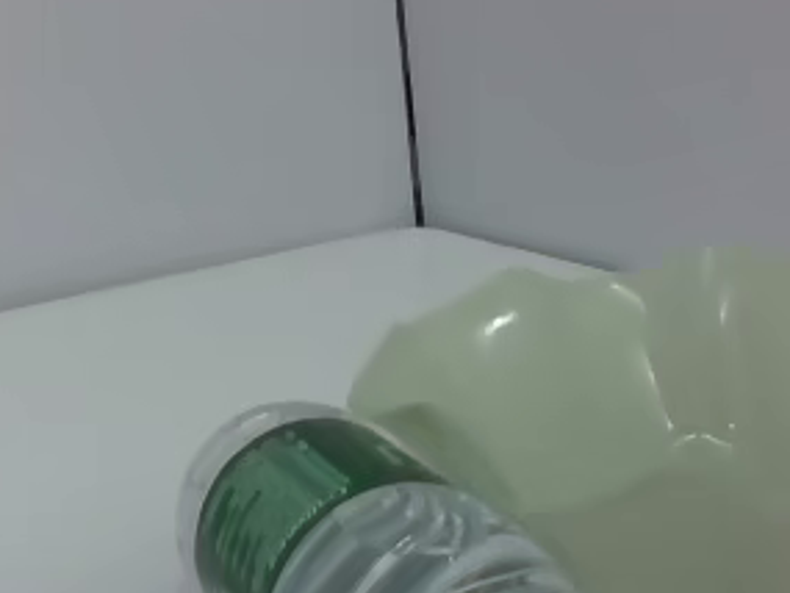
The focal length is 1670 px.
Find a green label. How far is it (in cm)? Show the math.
Position in the image: (278, 489)
Edge pixels: (205, 590), (376, 432)
Apparent span = √((376 − 205)² + (590 − 432)²) = 233 px
Real span ≈ 5.3 cm
Distance from the camera = focal length × real span ÷ apparent span = 1670 × 5.3 ÷ 233 = 38.0 cm
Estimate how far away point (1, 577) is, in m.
0.493
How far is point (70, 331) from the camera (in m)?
0.764
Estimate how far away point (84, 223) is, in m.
0.827
